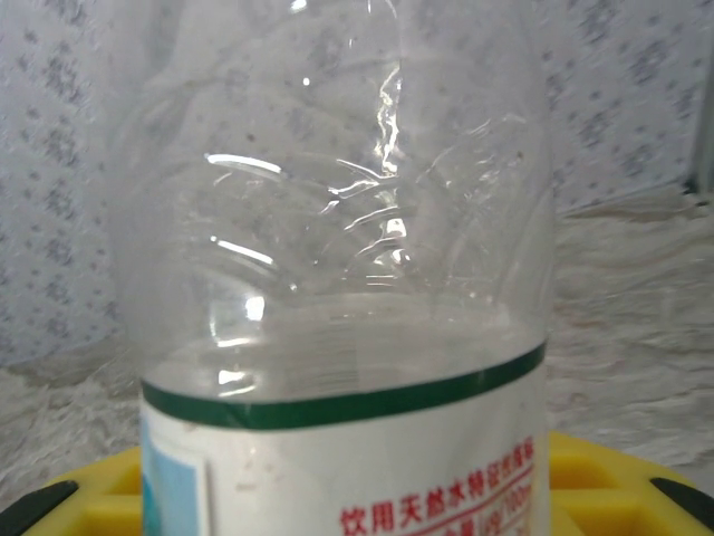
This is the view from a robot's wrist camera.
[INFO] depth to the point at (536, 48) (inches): 19.0
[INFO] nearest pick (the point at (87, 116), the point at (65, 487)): point at (65, 487)
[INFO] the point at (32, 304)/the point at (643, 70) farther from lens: point at (32, 304)
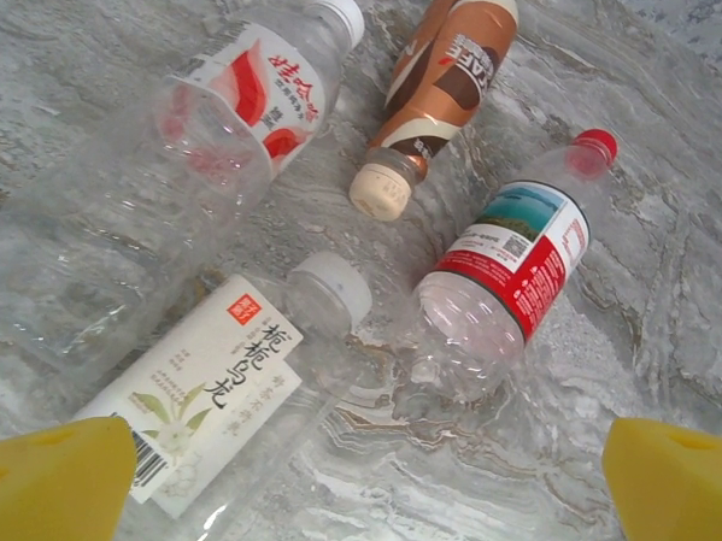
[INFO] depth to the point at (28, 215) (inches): 6.0
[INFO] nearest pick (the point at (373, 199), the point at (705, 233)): point at (373, 199)
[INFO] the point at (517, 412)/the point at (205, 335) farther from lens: point at (517, 412)
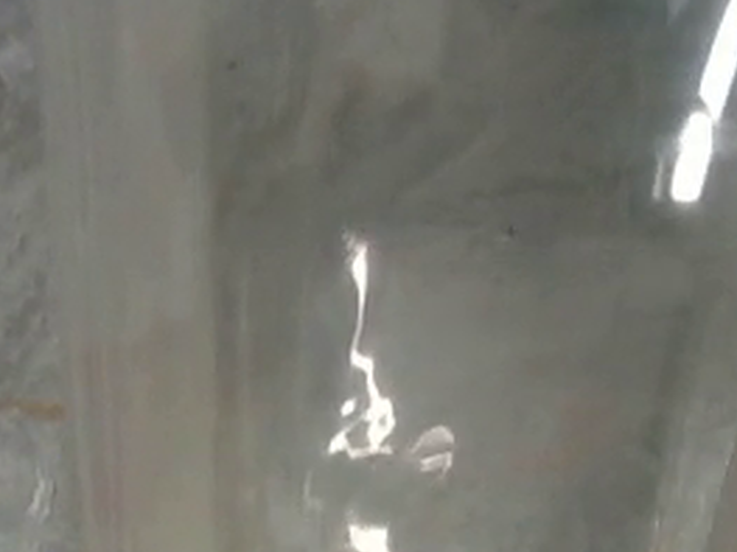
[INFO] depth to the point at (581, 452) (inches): 5.2
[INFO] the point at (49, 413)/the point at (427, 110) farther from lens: point at (49, 413)
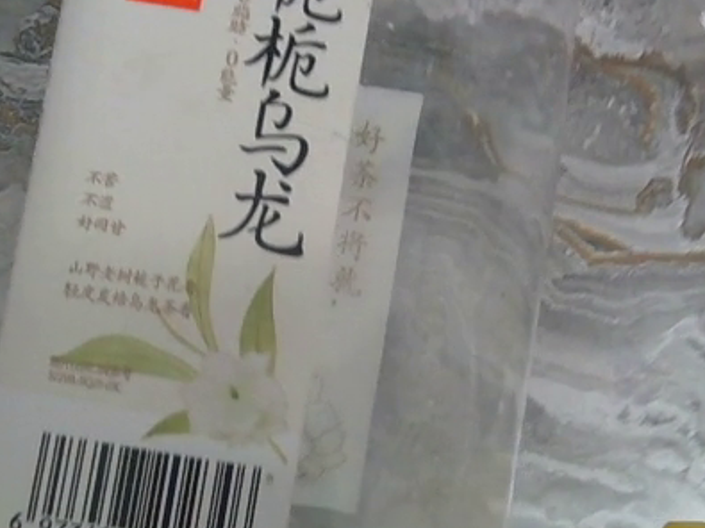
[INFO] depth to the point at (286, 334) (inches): 3.1
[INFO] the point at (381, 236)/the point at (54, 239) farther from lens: point at (381, 236)
